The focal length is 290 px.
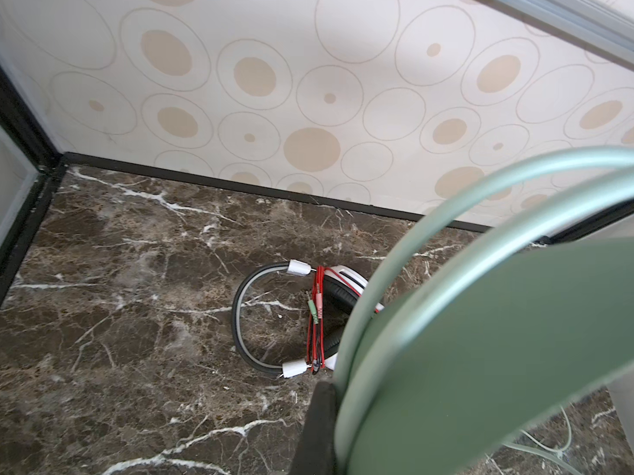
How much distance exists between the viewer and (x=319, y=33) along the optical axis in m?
0.366

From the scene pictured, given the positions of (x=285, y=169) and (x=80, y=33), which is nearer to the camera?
(x=80, y=33)

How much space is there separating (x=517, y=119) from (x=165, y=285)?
63.4 centimetres

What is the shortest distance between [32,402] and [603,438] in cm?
96.3

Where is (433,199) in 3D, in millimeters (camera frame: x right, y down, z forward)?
(278, -83, 666)

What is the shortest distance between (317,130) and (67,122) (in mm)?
394

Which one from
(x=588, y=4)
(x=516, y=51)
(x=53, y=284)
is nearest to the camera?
(x=588, y=4)

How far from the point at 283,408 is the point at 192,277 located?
237 millimetres

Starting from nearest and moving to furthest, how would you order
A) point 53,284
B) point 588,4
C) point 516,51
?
point 588,4 < point 516,51 < point 53,284

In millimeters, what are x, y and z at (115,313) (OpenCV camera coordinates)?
(-284, 101, 444)

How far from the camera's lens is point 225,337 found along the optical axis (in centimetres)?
46.3

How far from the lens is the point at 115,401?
1.319ft

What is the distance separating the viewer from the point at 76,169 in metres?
0.516

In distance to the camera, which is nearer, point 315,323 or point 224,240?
point 315,323

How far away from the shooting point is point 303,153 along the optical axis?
0.547m

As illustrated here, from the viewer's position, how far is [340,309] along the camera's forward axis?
0.458m

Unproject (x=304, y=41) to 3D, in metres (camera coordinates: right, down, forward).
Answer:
(-0.014, -0.238, 0.377)

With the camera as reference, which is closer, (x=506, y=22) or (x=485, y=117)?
(x=506, y=22)

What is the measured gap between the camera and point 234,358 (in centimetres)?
45.5

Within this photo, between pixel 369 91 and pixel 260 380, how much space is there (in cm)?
44.2

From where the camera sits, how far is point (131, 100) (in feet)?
1.502

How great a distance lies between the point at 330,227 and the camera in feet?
1.955

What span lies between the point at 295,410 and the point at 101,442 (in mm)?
239
